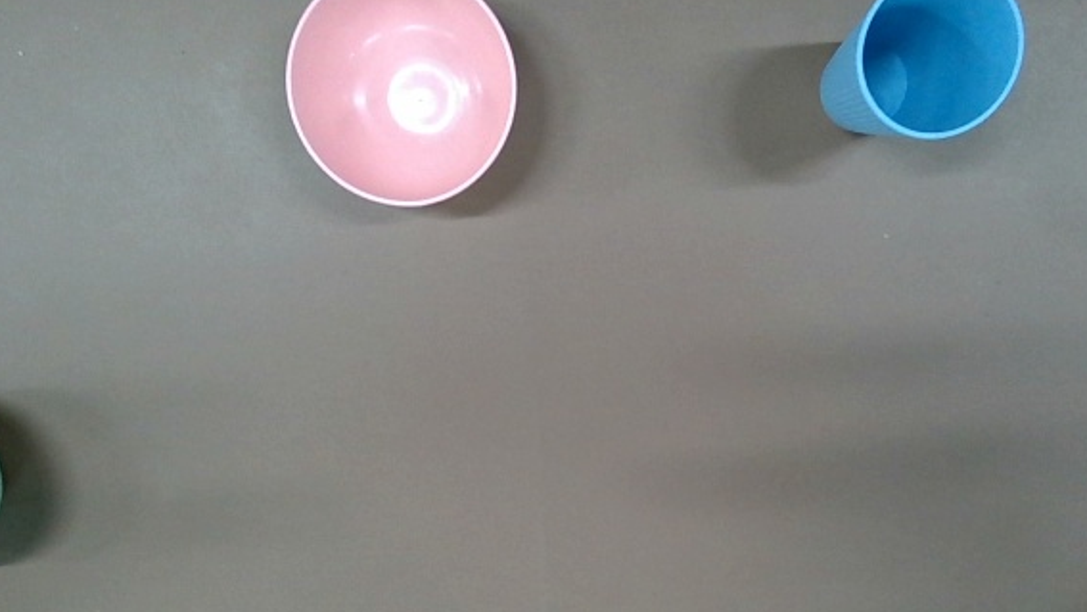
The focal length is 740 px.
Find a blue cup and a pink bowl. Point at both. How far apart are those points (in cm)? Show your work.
Blue cup: pixel (928, 66), depth ≈ 44.4 cm
Pink bowl: pixel (399, 56), depth ≈ 46.4 cm
Offset in the image plane ≈ 32.4 cm
Depth offset = 46.4 − 44.4 = 2.0 cm
Straight-line distance = √(offset in the image plane² + depth offset²) = √(32.4² + 2.0²) = 32.5 cm
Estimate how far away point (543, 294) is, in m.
0.51
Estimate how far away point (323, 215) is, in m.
0.50
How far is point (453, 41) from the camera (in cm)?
45.6
